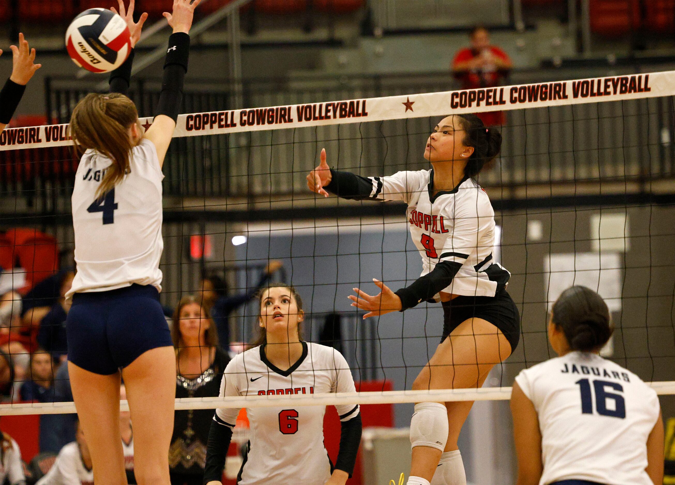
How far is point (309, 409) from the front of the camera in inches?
338

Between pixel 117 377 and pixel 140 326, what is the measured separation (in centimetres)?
36

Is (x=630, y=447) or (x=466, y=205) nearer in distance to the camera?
(x=630, y=447)

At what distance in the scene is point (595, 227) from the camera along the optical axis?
19141mm

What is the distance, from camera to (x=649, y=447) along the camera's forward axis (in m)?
5.54

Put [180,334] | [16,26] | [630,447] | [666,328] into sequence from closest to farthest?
[630,447]
[180,334]
[666,328]
[16,26]

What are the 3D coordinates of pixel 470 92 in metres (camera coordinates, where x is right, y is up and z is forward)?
(0.74, 0.83, 8.42)

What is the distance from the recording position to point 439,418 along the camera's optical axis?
7.55m

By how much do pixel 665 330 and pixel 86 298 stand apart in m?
14.1

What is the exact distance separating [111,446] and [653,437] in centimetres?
208

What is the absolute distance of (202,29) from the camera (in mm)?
22828

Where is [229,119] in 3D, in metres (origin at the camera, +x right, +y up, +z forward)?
(-0.63, 0.72, 8.83)

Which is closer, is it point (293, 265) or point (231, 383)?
point (231, 383)

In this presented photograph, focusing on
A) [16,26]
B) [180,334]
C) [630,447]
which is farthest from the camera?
[16,26]

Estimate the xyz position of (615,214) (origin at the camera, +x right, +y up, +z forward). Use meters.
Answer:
(3.55, 0.36, 19.34)

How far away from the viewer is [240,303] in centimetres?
1475

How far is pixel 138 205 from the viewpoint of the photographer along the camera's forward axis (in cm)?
593

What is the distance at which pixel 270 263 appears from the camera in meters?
16.5

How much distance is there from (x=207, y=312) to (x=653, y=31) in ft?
44.5

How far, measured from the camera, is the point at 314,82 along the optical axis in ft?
71.6

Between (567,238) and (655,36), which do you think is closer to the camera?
(567,238)

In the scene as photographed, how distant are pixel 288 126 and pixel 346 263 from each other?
13.6m

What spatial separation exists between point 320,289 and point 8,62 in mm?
6104
